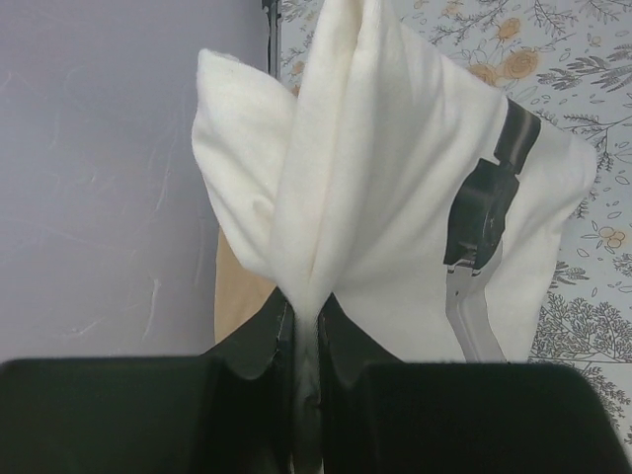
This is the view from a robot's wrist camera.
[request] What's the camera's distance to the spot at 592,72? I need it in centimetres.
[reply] 31.9 cm
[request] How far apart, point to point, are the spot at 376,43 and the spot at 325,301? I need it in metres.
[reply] 0.083 m
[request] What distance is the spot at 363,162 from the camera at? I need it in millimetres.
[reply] 127 mm
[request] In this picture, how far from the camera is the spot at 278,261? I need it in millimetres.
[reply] 118 mm
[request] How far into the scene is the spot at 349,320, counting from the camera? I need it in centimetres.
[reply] 9.9 cm
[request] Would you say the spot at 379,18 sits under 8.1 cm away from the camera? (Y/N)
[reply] N
